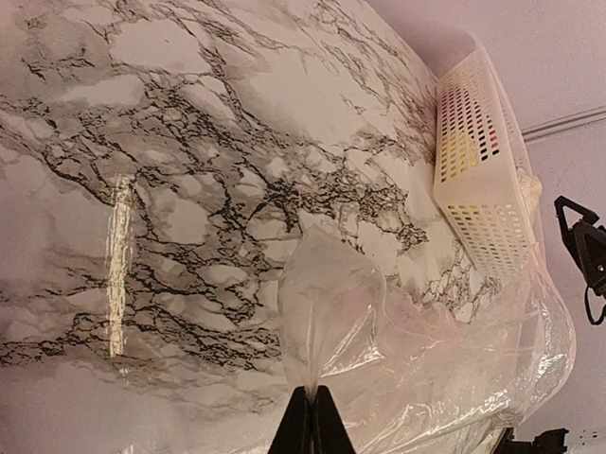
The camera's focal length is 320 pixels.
(1) For the log: distance between the surface at 455,15 and the surface at 480,56? Give it in centimeters. Leave out the unit.
Solution: 8.5
(2) Could you estimate how much farther the surface at 354,165 is from the camera than the surface at 53,100? Give it in centimeters. Leave out the unit.
Solution: 14.6
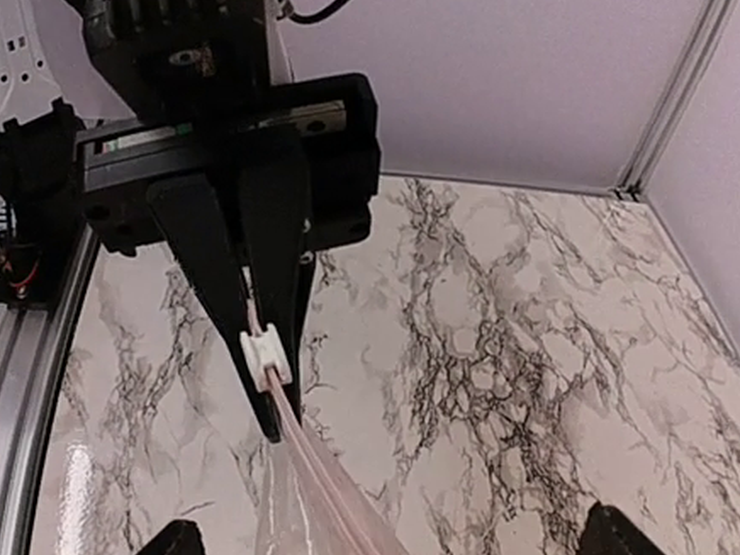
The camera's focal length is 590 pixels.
(3) For the log: distance between the surface at 679,39 and the surface at 216,75? Give it in centimeters. Leave out the unit.
Solution: 78.1
(4) Could you estimate how much farther the surface at 679,39 is from the camera than the surface at 282,530? Give it in centimeters. Leave out the unit.
Solution: 29.8
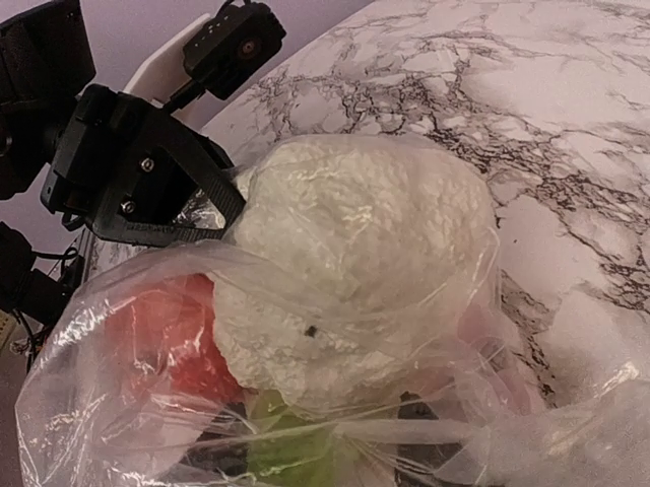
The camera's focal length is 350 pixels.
(5) For the log: distance between the surface at 103,159 and the surface at 470,53? Give it in centimeters. Leave out the unit.
Solution: 28.2
